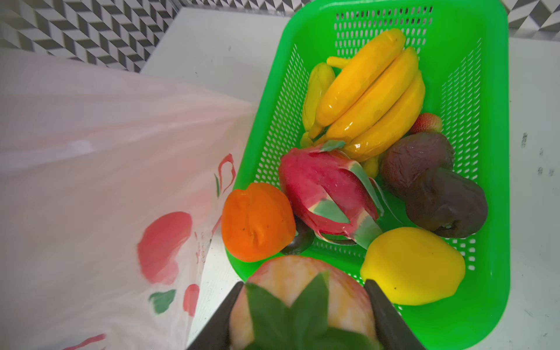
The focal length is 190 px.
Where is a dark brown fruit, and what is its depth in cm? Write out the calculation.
Location: (446, 203)
Endpoints: (434, 232), (460, 176)
Size in the image = √((460 - 434)² + (232 - 176)²) = 62 px
Physical size ≈ 5.1 cm
Depth = focal length · physical size / size in the image = 190 · 5.1 / 62 = 15.6 cm
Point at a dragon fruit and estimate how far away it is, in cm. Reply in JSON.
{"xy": [325, 185], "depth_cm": 20.4}
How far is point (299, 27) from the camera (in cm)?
29.3
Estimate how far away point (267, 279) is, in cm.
7.2
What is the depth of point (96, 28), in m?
0.46
